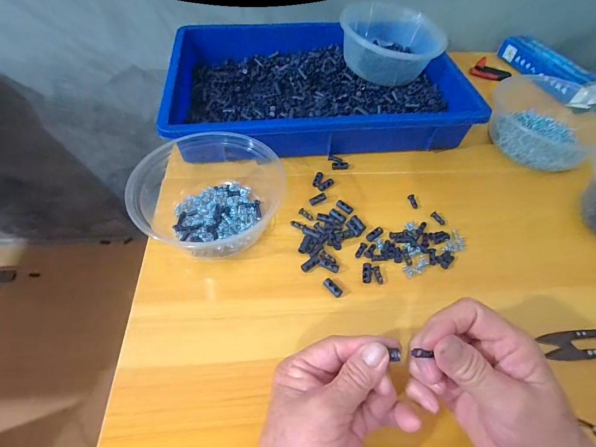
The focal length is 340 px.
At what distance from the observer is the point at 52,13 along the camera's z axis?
20.95 inches

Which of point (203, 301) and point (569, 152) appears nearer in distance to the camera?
point (203, 301)

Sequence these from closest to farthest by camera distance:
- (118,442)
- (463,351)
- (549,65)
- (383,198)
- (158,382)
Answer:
(463,351)
(118,442)
(158,382)
(383,198)
(549,65)

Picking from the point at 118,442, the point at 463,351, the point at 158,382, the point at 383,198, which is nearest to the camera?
the point at 463,351

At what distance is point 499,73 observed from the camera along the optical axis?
525 mm

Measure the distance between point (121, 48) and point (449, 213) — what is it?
0.57m

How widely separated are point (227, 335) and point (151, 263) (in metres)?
0.10

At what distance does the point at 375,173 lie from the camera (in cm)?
39.6

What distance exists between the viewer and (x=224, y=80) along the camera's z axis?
48.1cm

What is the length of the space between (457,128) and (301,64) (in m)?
0.24

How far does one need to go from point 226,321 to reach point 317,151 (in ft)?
0.73

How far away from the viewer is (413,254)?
0.33 m

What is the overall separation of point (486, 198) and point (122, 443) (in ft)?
1.34

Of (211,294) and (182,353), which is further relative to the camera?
(211,294)

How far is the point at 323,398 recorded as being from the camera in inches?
7.46

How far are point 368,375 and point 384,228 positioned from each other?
0.17 m

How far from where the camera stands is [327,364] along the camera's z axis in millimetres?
218

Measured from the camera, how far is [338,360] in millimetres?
220

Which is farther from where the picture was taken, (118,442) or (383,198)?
(383,198)

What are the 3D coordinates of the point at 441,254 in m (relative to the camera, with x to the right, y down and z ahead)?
(0.139, 0.030, 0.326)

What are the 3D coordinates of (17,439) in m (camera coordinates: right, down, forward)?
(-0.581, 0.447, 0.699)

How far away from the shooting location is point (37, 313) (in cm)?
79.7

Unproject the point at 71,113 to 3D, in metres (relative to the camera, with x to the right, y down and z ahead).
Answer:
(-0.436, -0.212, 0.647)
